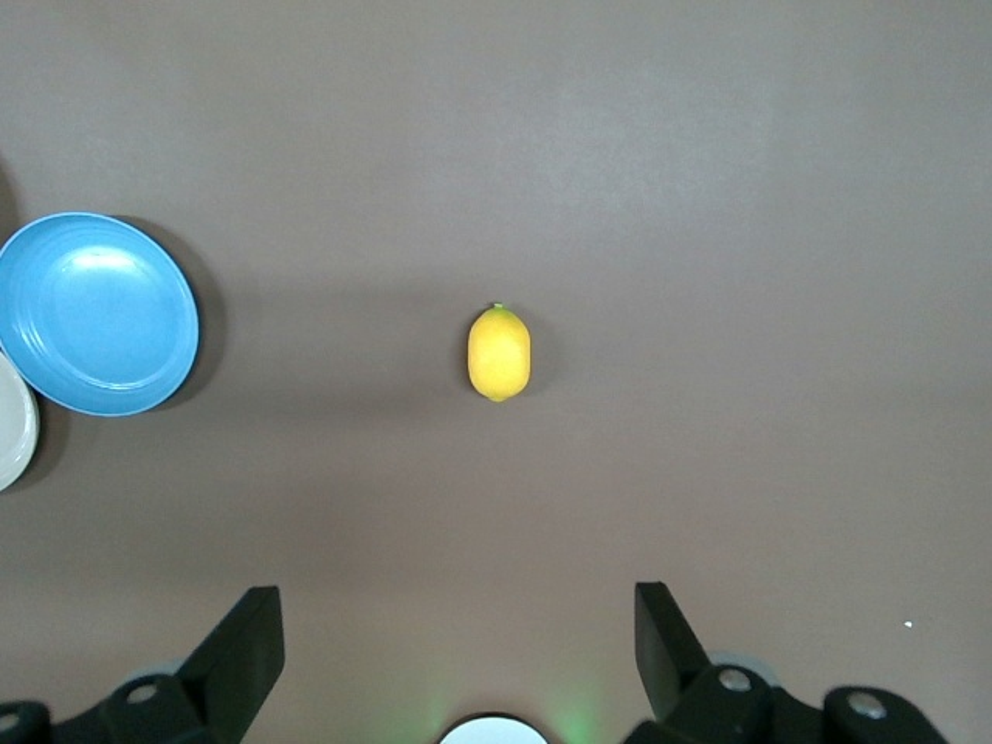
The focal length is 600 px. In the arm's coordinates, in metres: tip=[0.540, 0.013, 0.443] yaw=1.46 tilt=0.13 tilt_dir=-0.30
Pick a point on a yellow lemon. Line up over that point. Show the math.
Yellow lemon: pixel (498, 337)
Spot straight below the gripper: (494, 333)
Error right in the image ≈ 0.003 m
Error up in the image ≈ -0.003 m
Image right, in the arm's axes = (cos(yaw), sin(yaw)) = (cos(1.46), sin(1.46)) = (0.111, 0.994)
Image up, in the arm's axes = (-sin(yaw), cos(yaw)) = (-0.994, 0.111)
Move = error right × image right + error up × image up = 0.003 × (0.111, 0.994) + (-0.003) × (-0.994, 0.111) = (0.003, 0.003) m
Target = tip + move = (0.540, 0.013) + (0.003, 0.003) = (0.543, 0.016) m
Length of the move = √(0.003² + 0.003²) = 0.004 m
Lined up already (within 0.02 m)? 0.004 < 0.02, so yes
